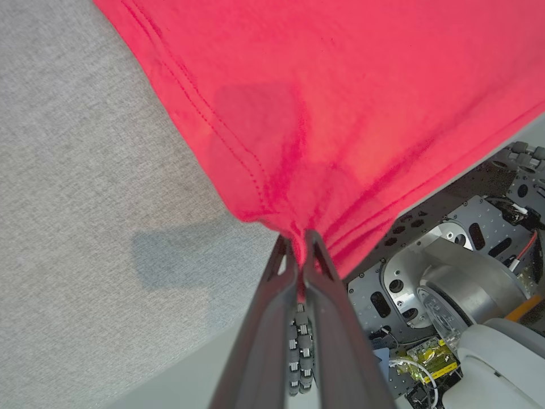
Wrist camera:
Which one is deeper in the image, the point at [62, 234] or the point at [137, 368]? point at [137, 368]
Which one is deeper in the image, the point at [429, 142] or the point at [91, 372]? point at [91, 372]
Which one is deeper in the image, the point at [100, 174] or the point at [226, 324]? point at [226, 324]
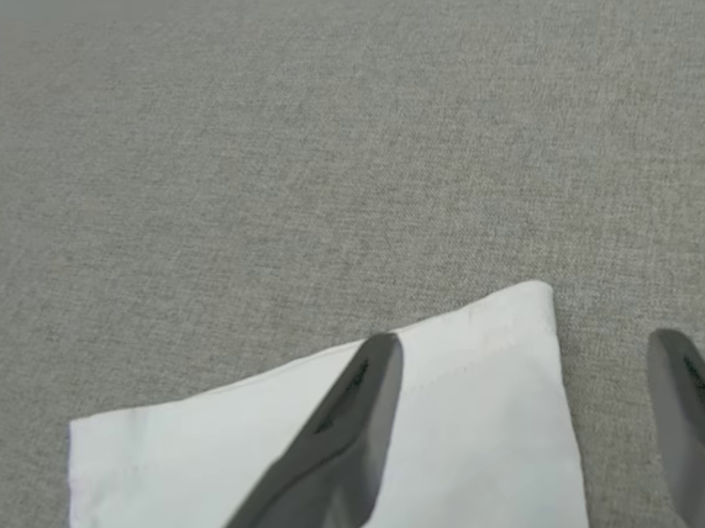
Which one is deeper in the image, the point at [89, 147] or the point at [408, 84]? point at [89, 147]
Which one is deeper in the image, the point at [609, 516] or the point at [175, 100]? point at [175, 100]
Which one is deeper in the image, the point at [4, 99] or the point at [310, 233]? point at [4, 99]
